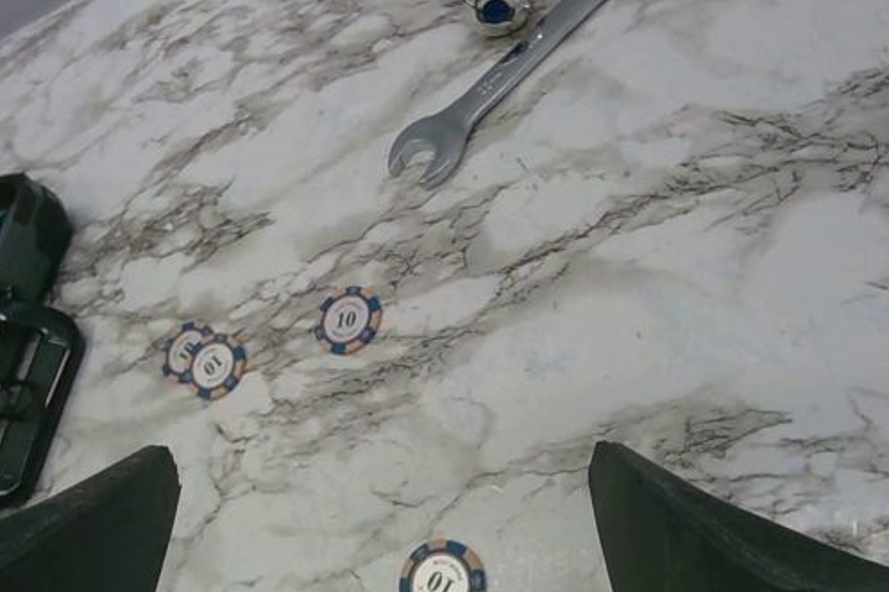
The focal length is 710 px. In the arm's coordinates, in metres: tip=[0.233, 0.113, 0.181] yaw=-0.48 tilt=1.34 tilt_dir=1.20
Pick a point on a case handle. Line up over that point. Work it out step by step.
Case handle: at (4, 403)
Spot straight below the gripper: (573, 576)
Gap right in the image: about -0.350 m
Gap up in the image: about 0.132 m
Image right, in the arm's axes = (cos(yaw), sin(yaw)) = (cos(-0.48), sin(-0.48)) = (0.887, -0.462)
Image up, in the arm's axes = (-sin(yaw), cos(yaw)) = (0.462, 0.887)
Move = gap right * image right + gap up * image up = -0.350 * (0.887, -0.462) + 0.132 * (0.462, 0.887) = (-0.249, 0.279) m
Goal = tip + move = (0.233, 0.113) + (-0.249, 0.279) = (-0.016, 0.392) m
Distance to move = sqrt((-0.249)^2 + 0.279^2) = 0.374 m
Lined up to begin with (within 0.02 m)? 0.374 >= 0.02, so no
